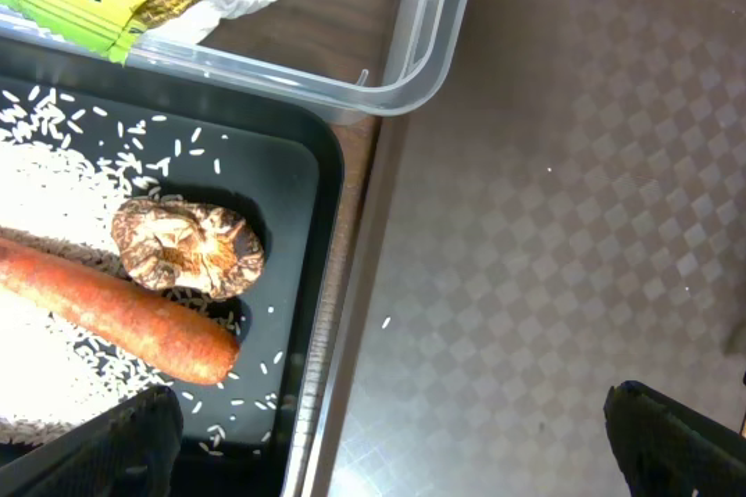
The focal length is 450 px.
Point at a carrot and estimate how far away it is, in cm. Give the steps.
Pixel: (174, 338)
Opposite edges: (76, 323), (102, 272)
Span in pixels = √((102 - 76)² + (323 - 272)²) = 57 px
Physical span ≈ 2.3 cm
Depth = focal length × physical span / span in pixels = 450 × 2.3 / 57 = 18.2 cm
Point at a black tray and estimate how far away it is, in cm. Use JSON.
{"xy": [278, 182], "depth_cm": 22.1}
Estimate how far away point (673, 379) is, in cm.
27.2
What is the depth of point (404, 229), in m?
0.233
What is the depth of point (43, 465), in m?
0.060
